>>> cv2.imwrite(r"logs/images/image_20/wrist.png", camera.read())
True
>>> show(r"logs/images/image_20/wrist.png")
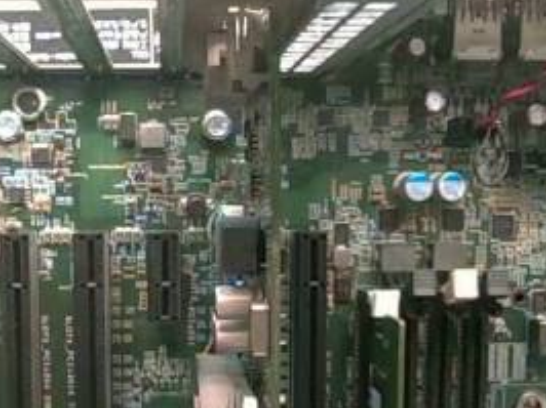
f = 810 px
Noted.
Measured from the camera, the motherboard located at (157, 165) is 228mm away.
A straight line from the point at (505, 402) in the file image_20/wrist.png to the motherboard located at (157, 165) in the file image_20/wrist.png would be 124mm long.
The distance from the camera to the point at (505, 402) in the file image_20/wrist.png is 242mm.
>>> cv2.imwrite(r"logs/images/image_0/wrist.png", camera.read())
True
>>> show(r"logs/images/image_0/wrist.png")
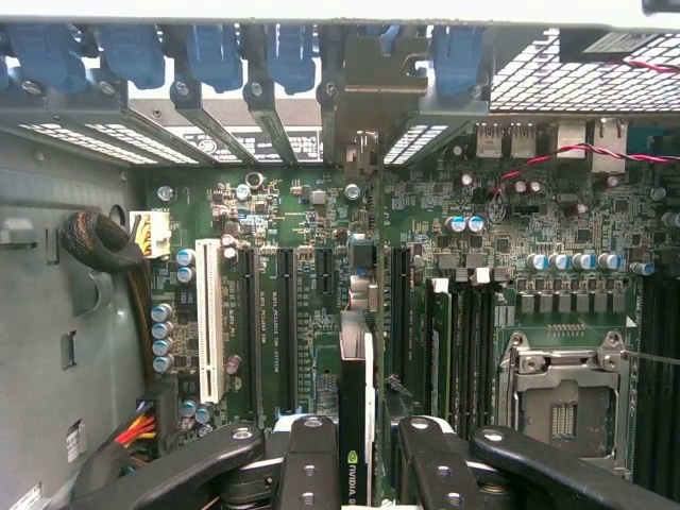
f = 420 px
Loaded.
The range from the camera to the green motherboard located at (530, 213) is 228mm.
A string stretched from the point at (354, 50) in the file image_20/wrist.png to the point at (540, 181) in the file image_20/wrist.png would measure 86mm.
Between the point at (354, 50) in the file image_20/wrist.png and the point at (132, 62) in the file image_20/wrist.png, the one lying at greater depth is the point at (132, 62) in the file image_20/wrist.png.
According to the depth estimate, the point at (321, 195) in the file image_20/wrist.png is 234mm from the camera.
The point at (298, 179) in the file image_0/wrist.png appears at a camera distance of 225mm.
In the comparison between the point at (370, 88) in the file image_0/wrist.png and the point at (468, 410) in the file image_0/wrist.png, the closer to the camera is the point at (370, 88) in the file image_0/wrist.png.
